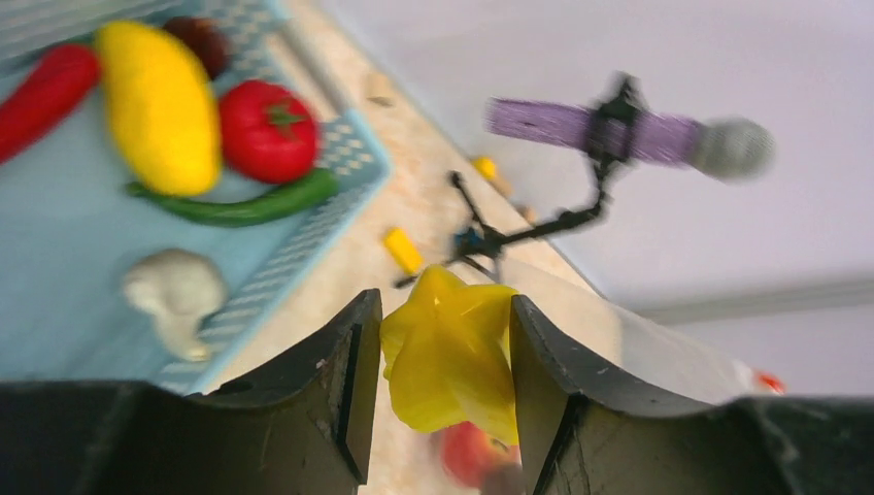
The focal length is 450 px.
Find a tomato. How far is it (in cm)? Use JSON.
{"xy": [268, 123], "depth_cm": 33.0}
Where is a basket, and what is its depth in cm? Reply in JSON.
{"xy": [80, 231], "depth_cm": 28.0}
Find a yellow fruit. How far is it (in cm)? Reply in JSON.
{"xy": [162, 110], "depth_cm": 28.3}
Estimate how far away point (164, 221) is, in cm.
31.8
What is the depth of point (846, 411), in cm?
3.2
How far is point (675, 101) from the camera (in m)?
0.533
